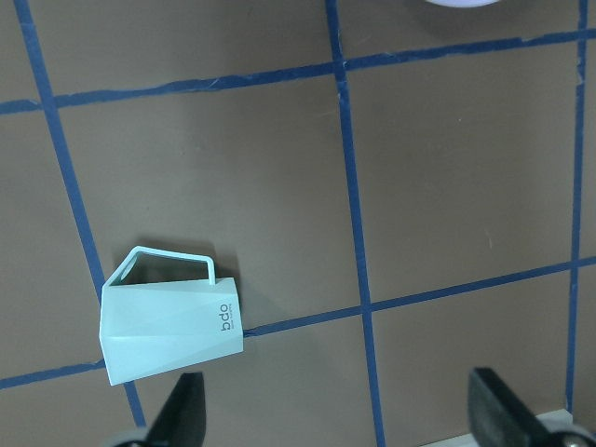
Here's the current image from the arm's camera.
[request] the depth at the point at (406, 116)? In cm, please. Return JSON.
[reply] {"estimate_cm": 36.8}
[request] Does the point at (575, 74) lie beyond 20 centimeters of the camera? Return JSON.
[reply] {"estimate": true}
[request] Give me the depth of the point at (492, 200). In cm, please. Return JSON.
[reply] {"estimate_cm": 40.6}
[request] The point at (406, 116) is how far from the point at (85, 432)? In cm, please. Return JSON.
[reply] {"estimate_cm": 41.7}
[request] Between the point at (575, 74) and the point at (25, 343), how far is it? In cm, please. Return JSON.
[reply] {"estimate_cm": 54.8}
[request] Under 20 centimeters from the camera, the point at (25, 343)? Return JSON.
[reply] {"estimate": false}
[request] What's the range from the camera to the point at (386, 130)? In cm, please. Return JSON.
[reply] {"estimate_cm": 36.7}
